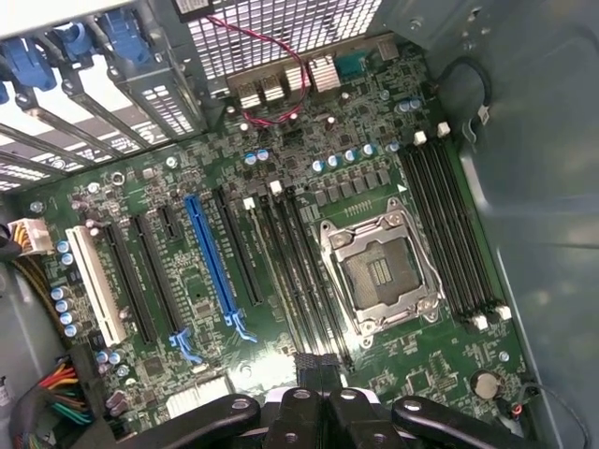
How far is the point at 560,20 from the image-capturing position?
0.577 ft

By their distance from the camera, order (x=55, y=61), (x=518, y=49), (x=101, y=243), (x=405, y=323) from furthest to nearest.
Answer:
1. (x=405, y=323)
2. (x=101, y=243)
3. (x=518, y=49)
4. (x=55, y=61)

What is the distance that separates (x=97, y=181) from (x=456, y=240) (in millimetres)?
276

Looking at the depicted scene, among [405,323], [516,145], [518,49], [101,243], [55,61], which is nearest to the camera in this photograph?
[55,61]

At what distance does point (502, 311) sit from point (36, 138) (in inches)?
12.73

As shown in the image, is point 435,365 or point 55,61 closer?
point 55,61

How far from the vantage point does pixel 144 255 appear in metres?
0.27

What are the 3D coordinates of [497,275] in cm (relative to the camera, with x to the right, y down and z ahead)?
(16.1, 3.8, 29.6)

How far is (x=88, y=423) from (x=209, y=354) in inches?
3.40

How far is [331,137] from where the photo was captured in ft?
0.93

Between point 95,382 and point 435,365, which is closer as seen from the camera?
point 95,382

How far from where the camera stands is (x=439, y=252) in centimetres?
28.8

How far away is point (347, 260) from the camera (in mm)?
281

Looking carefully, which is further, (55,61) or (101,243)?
(101,243)

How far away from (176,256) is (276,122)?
126 mm

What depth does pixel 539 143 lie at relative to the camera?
21.6 centimetres

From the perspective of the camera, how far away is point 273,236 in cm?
27.4

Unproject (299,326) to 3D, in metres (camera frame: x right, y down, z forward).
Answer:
(0.000, 0.074, 0.278)

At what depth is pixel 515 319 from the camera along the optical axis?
0.962 feet

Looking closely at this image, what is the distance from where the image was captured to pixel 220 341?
0.900ft

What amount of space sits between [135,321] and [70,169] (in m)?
0.12

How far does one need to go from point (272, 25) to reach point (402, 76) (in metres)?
0.13

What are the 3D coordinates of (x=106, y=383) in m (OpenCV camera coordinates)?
(-0.140, 0.112, 0.265)
